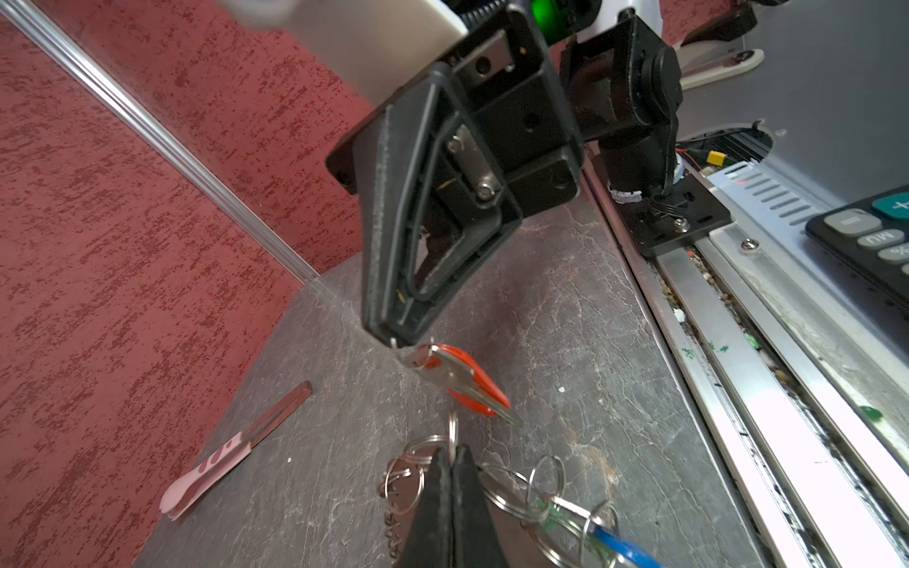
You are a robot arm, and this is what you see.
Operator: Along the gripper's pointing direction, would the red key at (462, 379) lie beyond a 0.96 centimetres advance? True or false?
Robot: True.
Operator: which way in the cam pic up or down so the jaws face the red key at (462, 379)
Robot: up
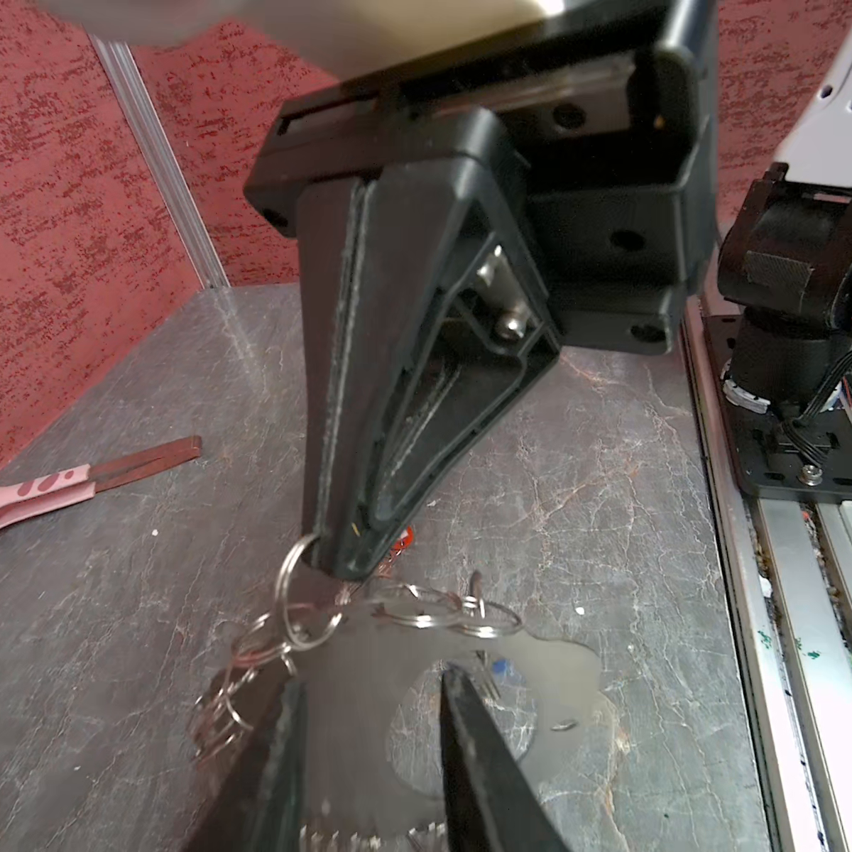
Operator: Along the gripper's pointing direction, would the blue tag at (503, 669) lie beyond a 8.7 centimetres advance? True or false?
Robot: True.
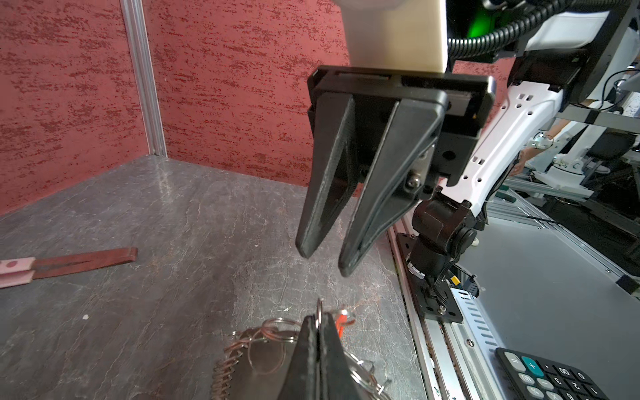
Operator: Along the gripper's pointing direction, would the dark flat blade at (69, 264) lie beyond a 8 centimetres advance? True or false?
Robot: True.
